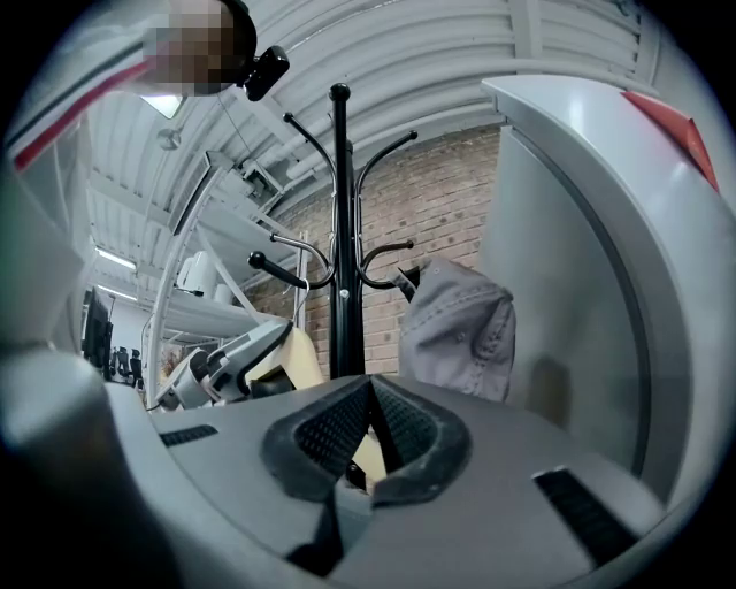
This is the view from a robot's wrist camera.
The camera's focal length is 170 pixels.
* **sensor-to-spot at pixel [277, 247] distance:** 930 mm.
* **farthest of the spot at pixel [284, 291] and the spot at pixel [277, 203]:** The spot at pixel [277, 203].
* **the spot at pixel [380, 310] distance from viewpoint:** 770 mm.
* **distance camera to the spot at pixel [432, 159]:** 886 mm.
* **which farther the spot at pixel [449, 287] or the spot at pixel [436, 391]:** The spot at pixel [449, 287].
* **the spot at pixel [277, 203] to the spot at pixel [380, 310] straight line:** 1487 mm.
